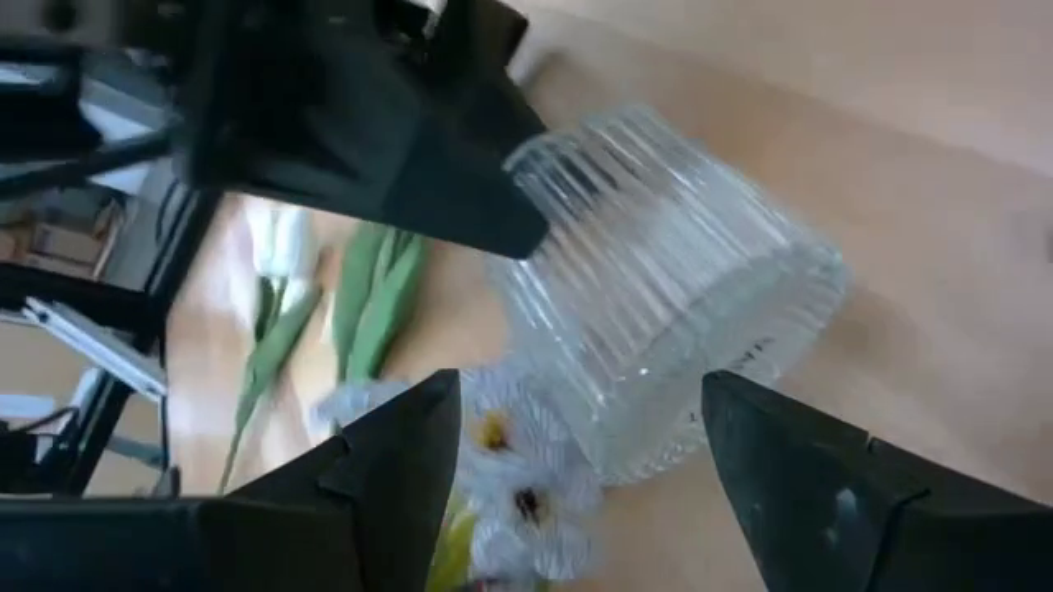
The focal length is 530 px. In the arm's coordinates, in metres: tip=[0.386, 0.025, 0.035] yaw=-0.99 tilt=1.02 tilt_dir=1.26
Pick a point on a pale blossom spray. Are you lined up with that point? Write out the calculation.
Pale blossom spray: at (492, 477)
Going straight down, the gripper lands at: (586, 391)
Error right in the picture ≈ -0.033 m
Error up in the picture ≈ -0.016 m
Picture right, in the arm's axes = (cos(yaw), sin(yaw)) = (cos(-0.99), sin(-0.99)) = (0.549, -0.836)
Picture up, in the arm's axes = (-sin(yaw), cos(yaw)) = (0.836, 0.549)
Move = error right * picture right + error up * picture up = -0.033 * (0.549, -0.836) + (-0.016) * (0.836, 0.549) = (-0.031, 0.019) m
New position = tip + move = (0.386, 0.025) + (-0.031, 0.019) = (0.355, 0.044) m
Length of the move = sqrt((-0.031)^2 + 0.019^2) = 0.036 m
Lined up (within 0.02 m)? 0.036 >= 0.02, so no
